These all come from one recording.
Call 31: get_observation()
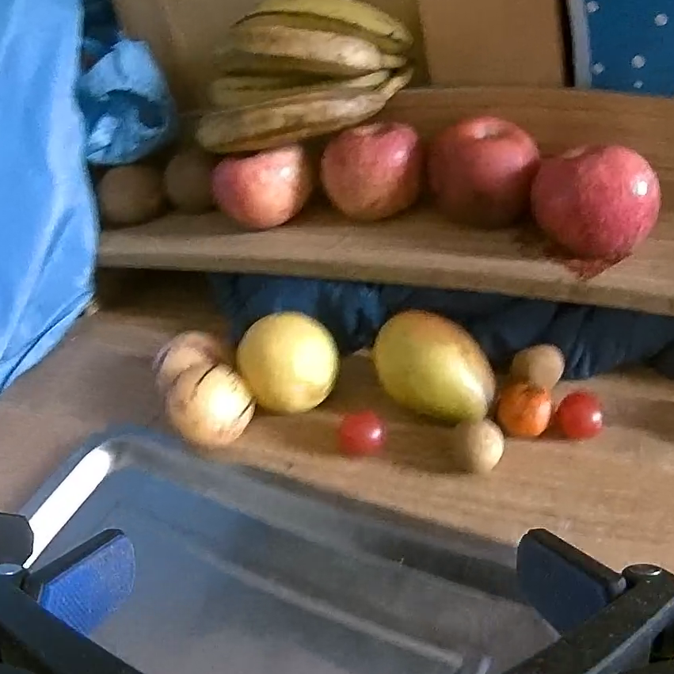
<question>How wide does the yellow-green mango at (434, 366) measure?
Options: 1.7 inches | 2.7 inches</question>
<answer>2.7 inches</answer>
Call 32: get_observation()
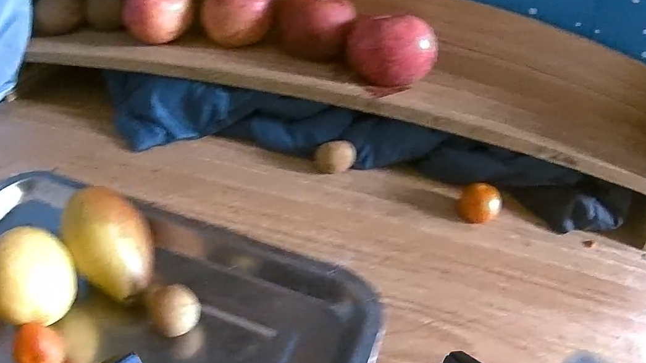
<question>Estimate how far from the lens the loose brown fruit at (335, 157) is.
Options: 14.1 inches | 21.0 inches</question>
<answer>14.1 inches</answer>
